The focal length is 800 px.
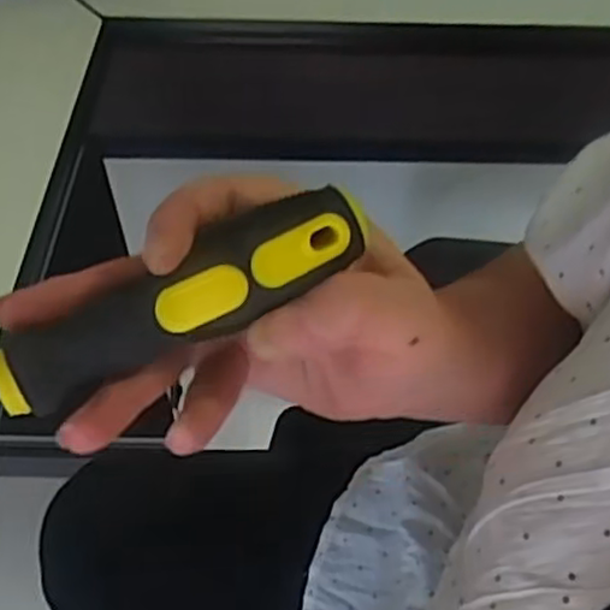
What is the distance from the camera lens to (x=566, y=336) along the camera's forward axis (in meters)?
0.33

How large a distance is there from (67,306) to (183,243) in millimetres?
36

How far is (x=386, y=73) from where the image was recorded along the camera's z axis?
525 millimetres

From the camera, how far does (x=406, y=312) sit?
0.23m

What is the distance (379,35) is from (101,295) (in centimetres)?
34.2

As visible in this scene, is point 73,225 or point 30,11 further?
point 73,225

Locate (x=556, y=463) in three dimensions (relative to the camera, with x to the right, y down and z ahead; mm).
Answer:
(86, 53, 271)

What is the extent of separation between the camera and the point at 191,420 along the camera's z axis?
0.22m

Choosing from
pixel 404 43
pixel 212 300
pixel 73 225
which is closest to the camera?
pixel 212 300

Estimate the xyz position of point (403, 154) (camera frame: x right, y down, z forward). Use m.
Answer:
(0.078, -0.120, 0.619)

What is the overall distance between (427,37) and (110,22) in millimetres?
200

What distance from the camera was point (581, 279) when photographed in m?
0.32

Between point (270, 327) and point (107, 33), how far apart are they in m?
0.35

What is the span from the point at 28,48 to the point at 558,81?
34.8 centimetres

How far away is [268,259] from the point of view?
21.2 cm

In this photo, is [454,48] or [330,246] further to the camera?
[454,48]

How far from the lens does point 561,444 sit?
27.4 centimetres

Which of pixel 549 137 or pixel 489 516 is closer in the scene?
pixel 489 516

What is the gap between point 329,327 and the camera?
0.22m

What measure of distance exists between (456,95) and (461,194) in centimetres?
12.3

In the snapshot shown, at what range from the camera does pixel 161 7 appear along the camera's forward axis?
498mm

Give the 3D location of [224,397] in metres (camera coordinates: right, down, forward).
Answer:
(-0.022, 0.025, 0.226)

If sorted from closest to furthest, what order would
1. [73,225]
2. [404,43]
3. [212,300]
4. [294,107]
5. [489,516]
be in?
1. [212,300]
2. [489,516]
3. [404,43]
4. [294,107]
5. [73,225]
